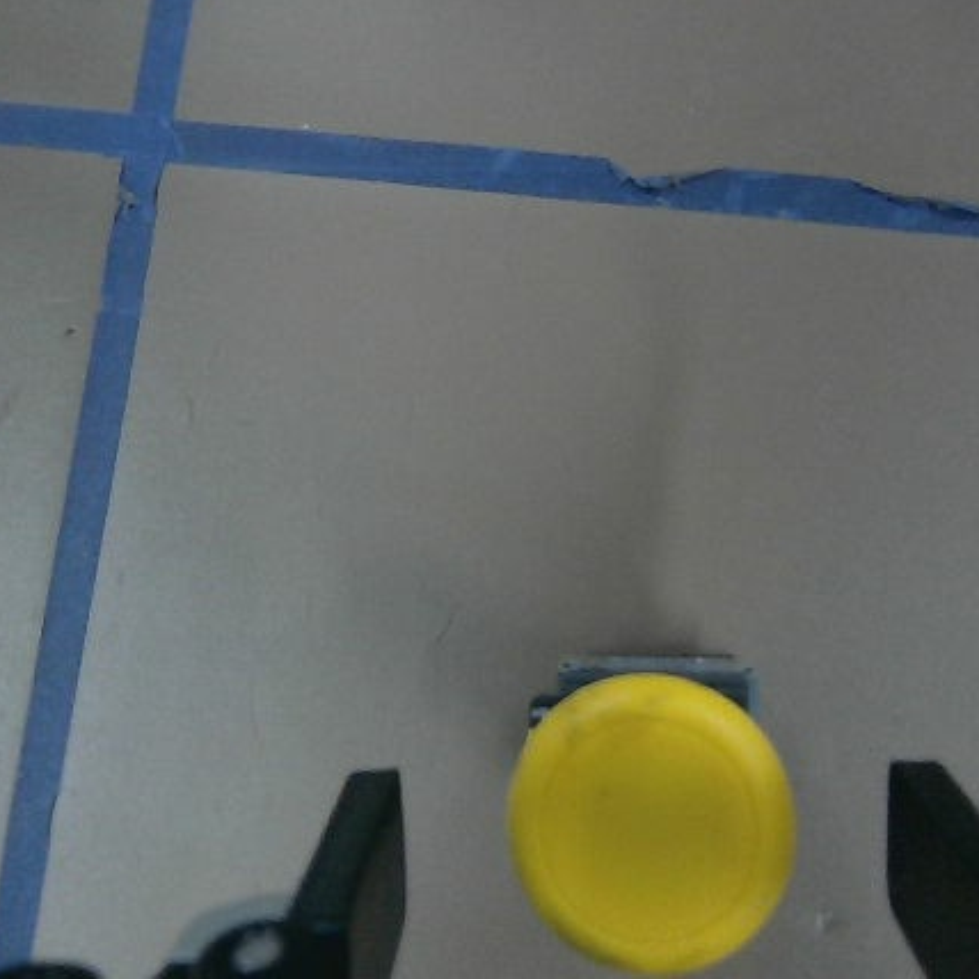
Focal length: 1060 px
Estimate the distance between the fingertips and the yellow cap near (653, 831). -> 2.3 centimetres.
